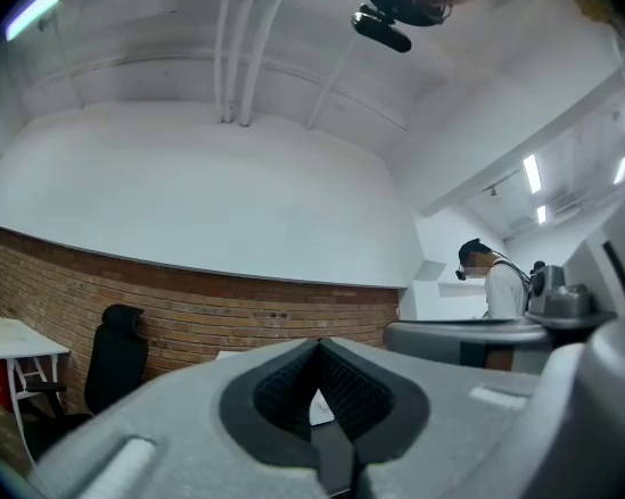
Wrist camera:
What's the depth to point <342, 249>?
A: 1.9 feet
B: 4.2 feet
B

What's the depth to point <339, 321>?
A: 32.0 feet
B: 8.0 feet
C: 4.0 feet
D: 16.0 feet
C

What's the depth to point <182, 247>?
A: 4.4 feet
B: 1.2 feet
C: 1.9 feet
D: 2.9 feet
D

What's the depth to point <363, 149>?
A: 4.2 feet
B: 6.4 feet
B

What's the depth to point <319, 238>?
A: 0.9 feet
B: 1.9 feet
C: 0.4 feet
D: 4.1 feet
D

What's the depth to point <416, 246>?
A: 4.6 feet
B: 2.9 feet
A

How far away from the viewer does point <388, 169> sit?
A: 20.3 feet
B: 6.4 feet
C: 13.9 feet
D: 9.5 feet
B

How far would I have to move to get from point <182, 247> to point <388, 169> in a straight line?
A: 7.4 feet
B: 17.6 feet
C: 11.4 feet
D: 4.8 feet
A

